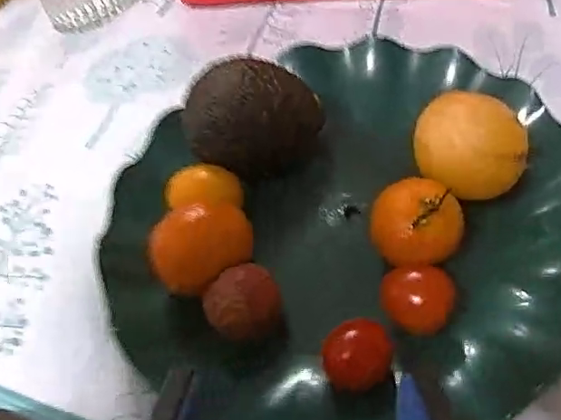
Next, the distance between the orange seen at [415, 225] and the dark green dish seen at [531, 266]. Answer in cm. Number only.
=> 6.1
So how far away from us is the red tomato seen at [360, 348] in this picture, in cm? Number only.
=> 20.7
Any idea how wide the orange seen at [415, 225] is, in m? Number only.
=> 0.040
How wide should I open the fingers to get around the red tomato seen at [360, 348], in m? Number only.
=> 0.028
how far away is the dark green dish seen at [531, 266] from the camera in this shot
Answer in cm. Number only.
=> 23.2
